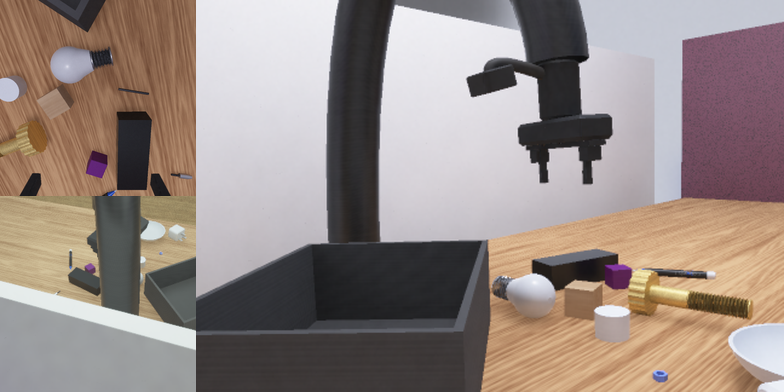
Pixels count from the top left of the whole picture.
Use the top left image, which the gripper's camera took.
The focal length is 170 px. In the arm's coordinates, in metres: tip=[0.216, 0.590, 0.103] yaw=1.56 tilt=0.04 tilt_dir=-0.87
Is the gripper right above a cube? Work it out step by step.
Cube: pixel (56, 102)
Going straight down, the gripper lands at: (100, 113)
Gap right in the picture ≈ -0.057 m
Gap up in the picture ≈ 0.026 m
Picture right, in the arm's axes = (cos(yaw), sin(yaw)) = (cos(1.56), sin(1.56)) = (0.011, 1.000)
Picture up, in the arm's axes = (-sin(yaw), cos(yaw)) = (-1.000, 0.011)
Move = gap right · picture right + gap up · picture up = -0.057 · (0.011, 1.000) + 0.026 · (-1.000, 0.011) = (-0.027, -0.057) m
Goal = tip + move = (0.216, 0.590) + (-0.027, -0.057) = (0.189, 0.533) m
Length of the move = √((-0.027)² + (-0.057)²) = 0.063 m
Lined up (within 0.02 m)? 0.063 ≥ 0.02, so no
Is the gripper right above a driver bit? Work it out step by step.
Driver bit: pixel (133, 91)
Going straight down, the gripper lands at: (100, 113)
Gap right in the picture ≈ 0.049 m
Gap up in the picture ≈ 0.037 m
Picture right, in the arm's axes = (cos(yaw), sin(yaw)) = (cos(1.56), sin(1.56)) = (0.011, 1.000)
Picture up, in the arm's axes = (-sin(yaw), cos(yaw)) = (-1.000, 0.011)
Move = gap right · picture right + gap up · picture up = 0.049 · (0.011, 1.000) + 0.037 · (-1.000, 0.011) = (-0.036, 0.049) m
Goal = tip + move = (0.216, 0.590) + (-0.036, 0.049) = (0.180, 0.639) m
Length of the move = √((-0.036)² + 0.049²) = 0.061 m
Lined up (within 0.02 m)? 0.061 ≥ 0.02, so no
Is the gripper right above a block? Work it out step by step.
Block: pixel (132, 150)
Going straight down, the gripper lands at: (100, 113)
Gap right in the picture ≈ 0.047 m
Gap up in the picture ≈ -0.040 m
Picture right, in the arm's axes = (cos(yaw), sin(yaw)) = (cos(1.56), sin(1.56)) = (0.011, 1.000)
Picture up, in the arm's axes = (-sin(yaw), cos(yaw)) = (-1.000, 0.011)
Move = gap right · picture right + gap up · picture up = 0.047 · (0.011, 1.000) + (-0.040) · (-1.000, 0.011) = (0.041, 0.047) m
Goal = tip + move = (0.216, 0.590) + (0.041, 0.047) = (0.257, 0.637) m
Length of the move = √(0.041² + 0.047²) = 0.062 m
Lined up (within 0.02 m)? 0.062 ≥ 0.02, so no
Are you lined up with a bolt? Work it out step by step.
Bolt: pixel (25, 140)
Going straight down, the gripper lands at: (100, 113)
Gap right in the picture ≈ -0.096 m
Gap up in the picture ≈ -0.024 m
Picture right, in the arm's axes = (cos(yaw), sin(yaw)) = (cos(1.56), sin(1.56)) = (0.011, 1.000)
Picture up, in the arm's axes = (-sin(yaw), cos(yaw)) = (-1.000, 0.011)
Move = gap right · picture right + gap up · picture up = -0.096 · (0.011, 1.000) + (-0.024) · (-1.000, 0.011) = (0.023, -0.096) m
Goal = tip + move = (0.216, 0.590) + (0.023, -0.096) = (0.239, 0.494) m
Length of the move = √(0.023² + (-0.096)²) = 0.099 m
Lined up (within 0.02 m)? 0.099 ≥ 0.02, so no
